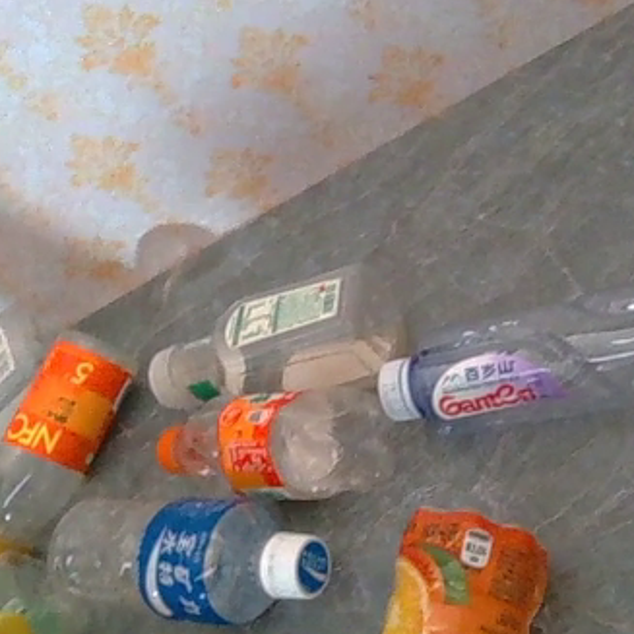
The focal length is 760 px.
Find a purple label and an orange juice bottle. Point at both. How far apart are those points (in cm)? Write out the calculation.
Purple label: at (487, 382), depth ≈ 35.1 cm
Orange juice bottle: at (470, 572), depth ≈ 29.7 cm
Offset in the image plane ≈ 7.4 cm
Depth offset = 35.1 - 29.7 = 5.4 cm
Straight-line distance = sqrt(offset in the image plane^2 + depth offset^2) = sqrt(7.4^2 + 5.4^2) = 9.2 cm
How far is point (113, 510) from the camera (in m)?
0.411
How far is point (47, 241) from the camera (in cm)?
58.4
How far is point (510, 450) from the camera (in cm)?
38.4
